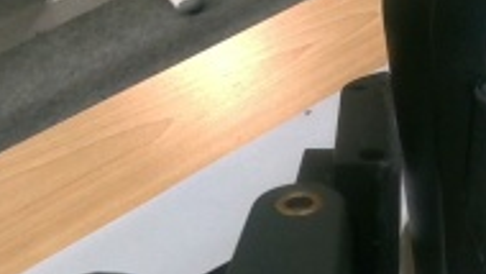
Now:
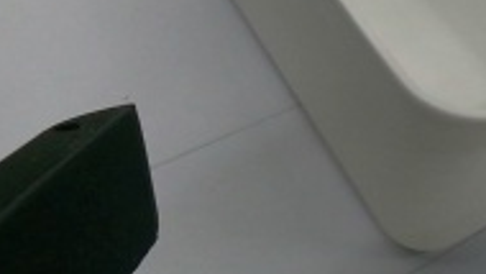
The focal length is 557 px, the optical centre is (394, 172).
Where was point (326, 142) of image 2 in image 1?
out of view
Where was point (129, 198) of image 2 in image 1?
on the gripper
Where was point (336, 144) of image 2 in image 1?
out of view
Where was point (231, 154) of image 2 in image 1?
out of view
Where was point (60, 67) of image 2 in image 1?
out of view
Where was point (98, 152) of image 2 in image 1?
on the gripper
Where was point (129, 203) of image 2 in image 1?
on the gripper
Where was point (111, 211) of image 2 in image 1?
on the gripper
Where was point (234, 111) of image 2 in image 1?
out of view
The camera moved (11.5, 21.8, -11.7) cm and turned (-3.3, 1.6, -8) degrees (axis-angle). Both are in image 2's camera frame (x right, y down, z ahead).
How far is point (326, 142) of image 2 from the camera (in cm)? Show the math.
In image 1: out of view, so can't triangulate
Depth by eye: about 23.3 cm
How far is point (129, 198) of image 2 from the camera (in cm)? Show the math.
In image 1: it moves with the camera, so can't triangulate
Depth by eye: about 8.3 cm
